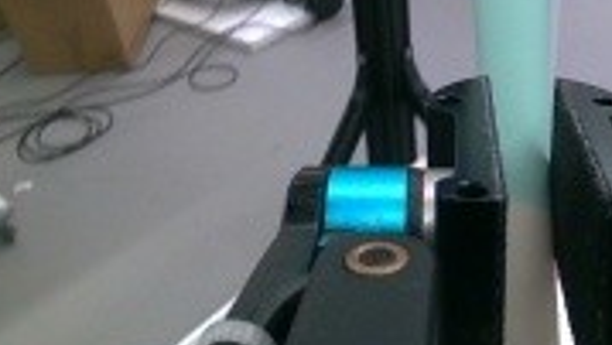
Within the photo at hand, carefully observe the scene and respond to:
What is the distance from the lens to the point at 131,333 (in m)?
1.42

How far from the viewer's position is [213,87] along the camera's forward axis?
2.11 meters

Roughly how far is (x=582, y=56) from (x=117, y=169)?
4.240 feet

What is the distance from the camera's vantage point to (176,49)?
2.33 meters

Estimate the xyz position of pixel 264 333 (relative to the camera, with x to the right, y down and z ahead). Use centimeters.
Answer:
(-0.3, 1.4, 7.1)

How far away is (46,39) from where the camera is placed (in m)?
2.21

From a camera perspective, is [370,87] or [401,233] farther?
[370,87]

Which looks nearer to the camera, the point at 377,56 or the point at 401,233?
the point at 401,233

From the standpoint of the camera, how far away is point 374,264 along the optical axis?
2.80 inches

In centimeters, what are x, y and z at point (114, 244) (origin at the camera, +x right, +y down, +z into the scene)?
(-37.7, 14.2, 163.2)

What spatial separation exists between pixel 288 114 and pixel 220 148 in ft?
0.67

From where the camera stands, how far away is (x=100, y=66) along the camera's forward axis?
7.411ft

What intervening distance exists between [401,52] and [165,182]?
0.68 m

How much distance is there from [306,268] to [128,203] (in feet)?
5.57

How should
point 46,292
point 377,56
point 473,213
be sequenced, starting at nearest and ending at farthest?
point 473,213 → point 377,56 → point 46,292

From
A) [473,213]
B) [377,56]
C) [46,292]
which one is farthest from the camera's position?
[46,292]

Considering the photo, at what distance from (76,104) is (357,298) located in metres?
2.15

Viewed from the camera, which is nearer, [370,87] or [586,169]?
[586,169]

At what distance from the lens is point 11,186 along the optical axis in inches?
72.66

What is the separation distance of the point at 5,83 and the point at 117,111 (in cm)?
40.9

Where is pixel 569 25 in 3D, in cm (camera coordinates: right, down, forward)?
(83.1, -46.4, 222.7)

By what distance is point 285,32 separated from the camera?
2.32 meters

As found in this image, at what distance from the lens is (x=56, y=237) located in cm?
167.2
